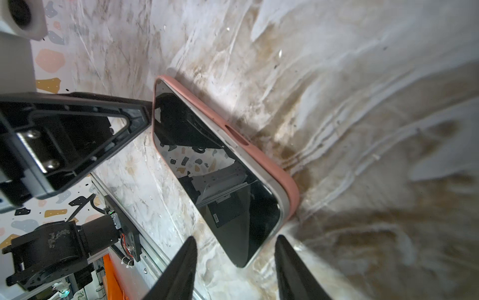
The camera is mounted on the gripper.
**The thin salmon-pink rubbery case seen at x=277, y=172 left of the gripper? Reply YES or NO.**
NO

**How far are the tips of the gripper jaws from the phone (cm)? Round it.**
3

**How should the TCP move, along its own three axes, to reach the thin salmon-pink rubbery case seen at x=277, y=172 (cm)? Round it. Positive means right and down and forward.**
2, -4, 1

